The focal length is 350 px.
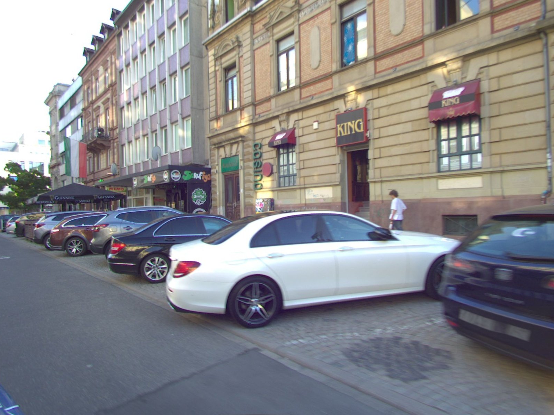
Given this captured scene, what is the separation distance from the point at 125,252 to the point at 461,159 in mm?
8938

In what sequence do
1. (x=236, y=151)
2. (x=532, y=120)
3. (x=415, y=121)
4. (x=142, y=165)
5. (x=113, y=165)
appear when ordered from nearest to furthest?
(x=532, y=120) < (x=415, y=121) < (x=236, y=151) < (x=142, y=165) < (x=113, y=165)

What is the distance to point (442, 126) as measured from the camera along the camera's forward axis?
1014 cm

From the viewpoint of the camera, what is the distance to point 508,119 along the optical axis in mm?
8936

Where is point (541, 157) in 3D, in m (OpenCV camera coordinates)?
(6.23, -1.14, 8.55)

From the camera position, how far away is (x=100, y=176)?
3246 cm

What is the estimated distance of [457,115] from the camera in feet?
32.5

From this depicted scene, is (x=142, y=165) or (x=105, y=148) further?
(x=105, y=148)

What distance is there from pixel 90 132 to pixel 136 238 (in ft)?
106

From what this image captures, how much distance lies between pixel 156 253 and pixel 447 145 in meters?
8.35

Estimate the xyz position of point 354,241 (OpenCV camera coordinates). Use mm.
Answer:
(1049, 451, 4804)

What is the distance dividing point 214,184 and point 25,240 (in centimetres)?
1355

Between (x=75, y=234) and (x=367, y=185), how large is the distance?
1122 centimetres

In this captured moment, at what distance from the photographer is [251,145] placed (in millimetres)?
15899

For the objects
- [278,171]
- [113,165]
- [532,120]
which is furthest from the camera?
[113,165]

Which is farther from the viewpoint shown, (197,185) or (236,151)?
(197,185)

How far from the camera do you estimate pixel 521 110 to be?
345 inches

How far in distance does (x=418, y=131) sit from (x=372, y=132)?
5.01 feet

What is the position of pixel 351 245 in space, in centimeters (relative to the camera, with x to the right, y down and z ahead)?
(101, 50, 480)

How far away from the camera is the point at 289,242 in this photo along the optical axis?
458 centimetres

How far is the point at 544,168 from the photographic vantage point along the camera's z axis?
850 centimetres

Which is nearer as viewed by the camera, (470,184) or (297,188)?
(470,184)

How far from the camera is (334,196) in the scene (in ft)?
41.8
